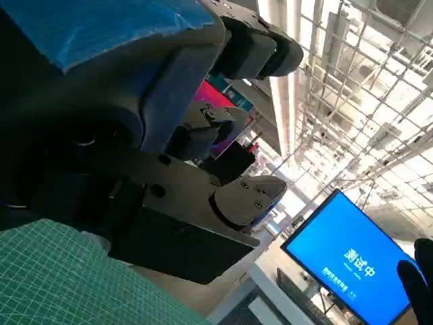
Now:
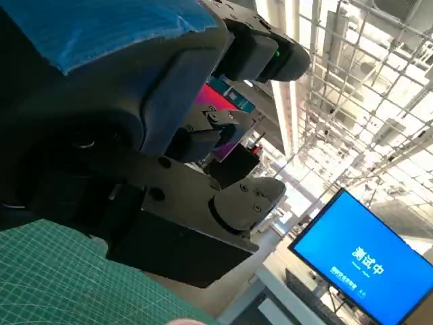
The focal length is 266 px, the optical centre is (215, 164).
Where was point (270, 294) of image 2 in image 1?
[260, 293]
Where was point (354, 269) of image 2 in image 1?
[346, 270]
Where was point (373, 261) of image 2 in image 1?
[365, 262]
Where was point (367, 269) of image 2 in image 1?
[359, 271]
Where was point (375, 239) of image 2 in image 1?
[368, 241]
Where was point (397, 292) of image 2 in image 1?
[387, 294]
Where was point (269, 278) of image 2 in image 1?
[260, 277]
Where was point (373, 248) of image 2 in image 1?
[365, 250]
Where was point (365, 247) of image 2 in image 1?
[357, 249]
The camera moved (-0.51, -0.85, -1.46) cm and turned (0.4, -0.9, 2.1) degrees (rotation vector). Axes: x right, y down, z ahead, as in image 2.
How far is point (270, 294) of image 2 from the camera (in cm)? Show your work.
Match in image 1: (260, 293)
Lens distortion: small
Corrected for the turn = (260, 293) rotated by (-0.4, 0.9, -2.1) degrees = (269, 294)
Disparity in x = 269 - 270 = -1 px, too small to triangulate
Estimated depth ~ 96.1 cm
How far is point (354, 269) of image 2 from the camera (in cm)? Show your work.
Match in image 1: (346, 270)
Lens distortion: small
Corrected for the turn = (346, 270) rotated by (-0.4, 0.9, -2.1) degrees = (355, 268)
Disparity in x = 355 - 354 = 1 px, too small to triangulate
Estimated depth ~ 103.8 cm
